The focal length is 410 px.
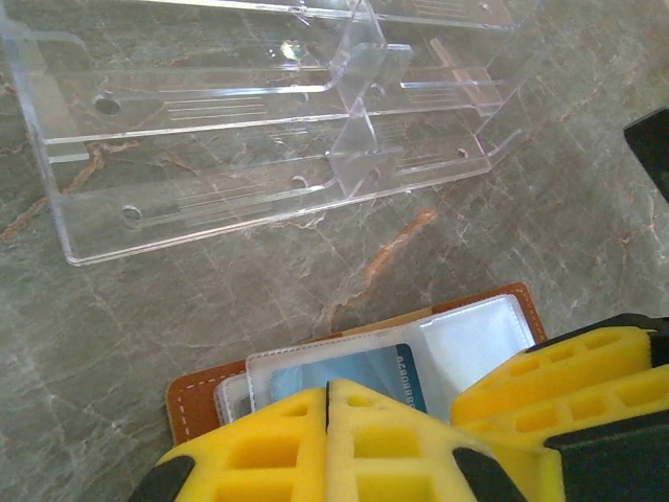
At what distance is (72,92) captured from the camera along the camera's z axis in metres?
0.131

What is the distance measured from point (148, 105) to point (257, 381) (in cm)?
10.1

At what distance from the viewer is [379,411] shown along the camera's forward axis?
0.250 feet

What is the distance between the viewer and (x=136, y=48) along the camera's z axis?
147mm

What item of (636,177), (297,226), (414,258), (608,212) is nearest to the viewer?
(297,226)

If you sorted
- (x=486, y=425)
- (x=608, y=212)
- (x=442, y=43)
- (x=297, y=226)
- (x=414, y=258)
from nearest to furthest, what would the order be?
(x=486, y=425)
(x=297, y=226)
(x=414, y=258)
(x=442, y=43)
(x=608, y=212)

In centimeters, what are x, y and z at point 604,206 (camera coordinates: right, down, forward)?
(17.8, -2.9, 26.4)

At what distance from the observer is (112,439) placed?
0.106 metres

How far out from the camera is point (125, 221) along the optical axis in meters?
0.126

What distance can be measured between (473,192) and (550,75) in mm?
156

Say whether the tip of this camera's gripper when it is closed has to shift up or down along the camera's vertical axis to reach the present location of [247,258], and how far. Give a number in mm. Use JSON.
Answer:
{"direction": "up", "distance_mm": 32}

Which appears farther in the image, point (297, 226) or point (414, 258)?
point (414, 258)

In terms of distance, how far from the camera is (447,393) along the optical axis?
150mm

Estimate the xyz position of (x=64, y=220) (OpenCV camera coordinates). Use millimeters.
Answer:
(-77, -9, 118)

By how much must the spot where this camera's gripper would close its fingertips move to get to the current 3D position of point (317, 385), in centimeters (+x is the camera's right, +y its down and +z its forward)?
(-0.5, 0.7, 3.4)

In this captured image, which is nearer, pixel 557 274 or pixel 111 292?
pixel 111 292

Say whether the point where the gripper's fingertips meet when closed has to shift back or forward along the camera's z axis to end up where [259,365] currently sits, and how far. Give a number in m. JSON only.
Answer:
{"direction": "forward", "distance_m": 0.033}

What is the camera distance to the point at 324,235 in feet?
0.519

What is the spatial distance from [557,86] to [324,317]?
263mm

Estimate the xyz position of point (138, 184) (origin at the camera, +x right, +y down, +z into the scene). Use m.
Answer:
(-0.061, -0.022, 0.132)

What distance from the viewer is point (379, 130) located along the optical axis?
192 millimetres

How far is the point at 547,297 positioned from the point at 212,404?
169mm

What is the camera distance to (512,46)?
28.2 cm

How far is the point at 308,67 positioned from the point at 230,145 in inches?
2.39

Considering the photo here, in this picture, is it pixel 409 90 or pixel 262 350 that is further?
pixel 409 90

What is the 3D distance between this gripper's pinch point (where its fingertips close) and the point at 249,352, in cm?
4.5

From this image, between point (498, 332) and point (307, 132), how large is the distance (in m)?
0.117
